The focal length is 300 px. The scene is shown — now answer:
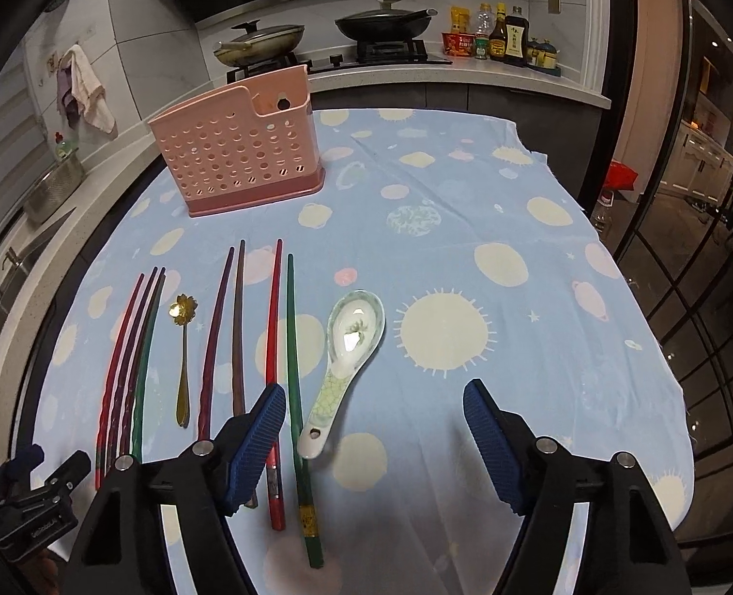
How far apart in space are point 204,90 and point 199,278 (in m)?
1.21

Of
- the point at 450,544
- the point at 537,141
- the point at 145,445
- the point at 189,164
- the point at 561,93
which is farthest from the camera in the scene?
the point at 537,141

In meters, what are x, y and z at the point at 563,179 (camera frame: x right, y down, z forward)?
(0.711, -0.441, 0.863)

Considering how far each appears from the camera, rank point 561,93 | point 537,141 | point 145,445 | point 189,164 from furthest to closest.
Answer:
1. point 537,141
2. point 561,93
3. point 189,164
4. point 145,445

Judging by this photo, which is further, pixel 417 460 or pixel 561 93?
pixel 561 93

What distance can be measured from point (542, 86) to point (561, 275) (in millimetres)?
781

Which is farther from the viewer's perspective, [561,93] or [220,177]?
[561,93]

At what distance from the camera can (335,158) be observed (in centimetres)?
37.9

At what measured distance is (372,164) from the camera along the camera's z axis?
35.9 cm

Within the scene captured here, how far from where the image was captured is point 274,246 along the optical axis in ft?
0.90

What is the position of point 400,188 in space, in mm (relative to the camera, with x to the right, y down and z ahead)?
(37, -120, 315)

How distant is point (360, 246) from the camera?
261mm

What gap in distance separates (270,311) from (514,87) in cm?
87.1

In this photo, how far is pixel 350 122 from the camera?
0.46 metres

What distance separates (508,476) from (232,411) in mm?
168

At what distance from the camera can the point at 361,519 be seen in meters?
0.13

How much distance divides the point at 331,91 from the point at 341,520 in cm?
84.2

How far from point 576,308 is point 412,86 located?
724mm

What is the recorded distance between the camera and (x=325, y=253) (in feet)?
0.85

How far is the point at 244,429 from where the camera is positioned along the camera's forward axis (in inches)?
3.27

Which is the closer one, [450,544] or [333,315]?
[450,544]

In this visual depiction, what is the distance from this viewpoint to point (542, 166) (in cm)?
35.0

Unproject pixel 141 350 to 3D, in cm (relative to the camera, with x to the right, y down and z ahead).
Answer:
(-20.5, 4.6, 21.4)
